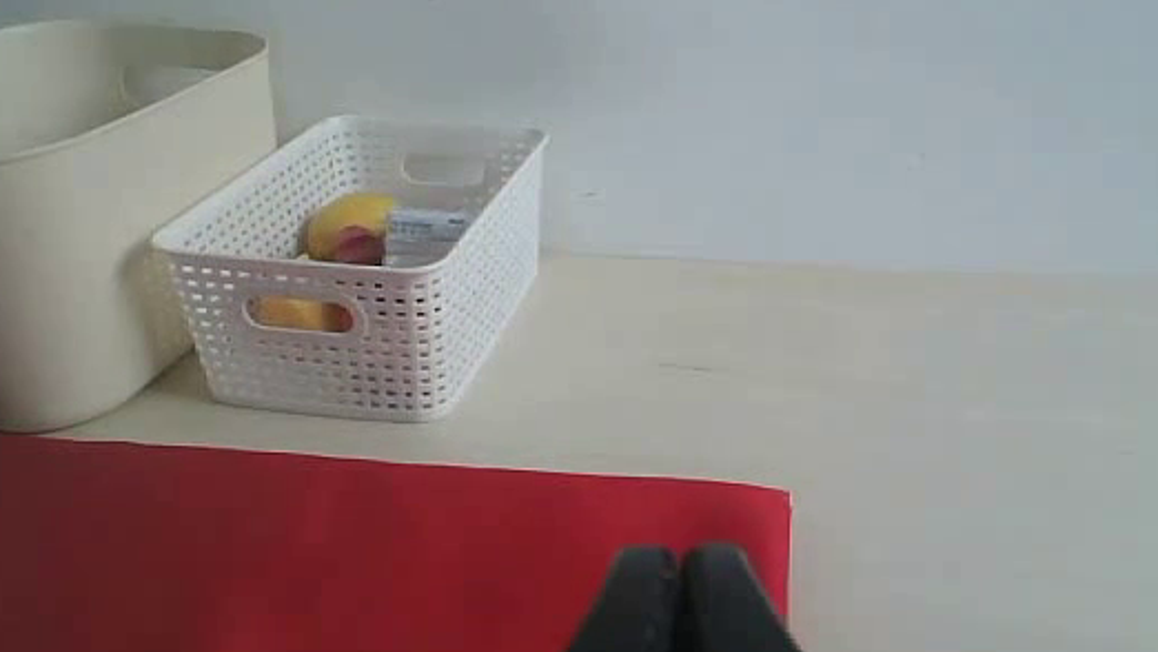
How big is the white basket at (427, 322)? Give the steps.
Real size ≈ 20.8 cm
Edge pixels: (164, 251), (531, 281)
Apparent size = √((531 - 164)² + (281 - 251)²) = 368 px
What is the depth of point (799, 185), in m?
0.69
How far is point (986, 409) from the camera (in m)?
0.56
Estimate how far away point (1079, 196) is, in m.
0.67
